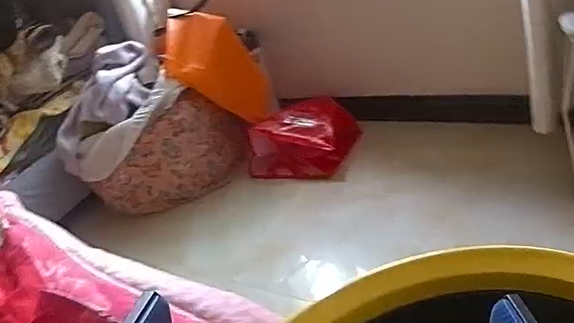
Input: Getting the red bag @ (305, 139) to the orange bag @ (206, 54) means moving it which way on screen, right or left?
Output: Left.
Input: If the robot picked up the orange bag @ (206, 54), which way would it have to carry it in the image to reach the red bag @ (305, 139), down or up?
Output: Down.
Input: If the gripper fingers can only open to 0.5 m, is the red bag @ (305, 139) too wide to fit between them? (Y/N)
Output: N.
